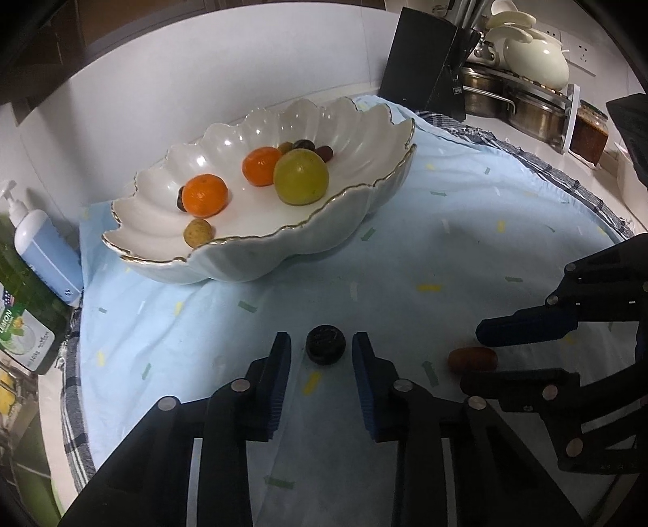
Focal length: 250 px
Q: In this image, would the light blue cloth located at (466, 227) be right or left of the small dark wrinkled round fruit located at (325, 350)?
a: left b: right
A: b
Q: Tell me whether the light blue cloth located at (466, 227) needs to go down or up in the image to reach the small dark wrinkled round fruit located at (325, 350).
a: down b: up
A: a
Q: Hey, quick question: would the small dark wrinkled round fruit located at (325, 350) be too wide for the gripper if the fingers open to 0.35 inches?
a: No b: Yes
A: b
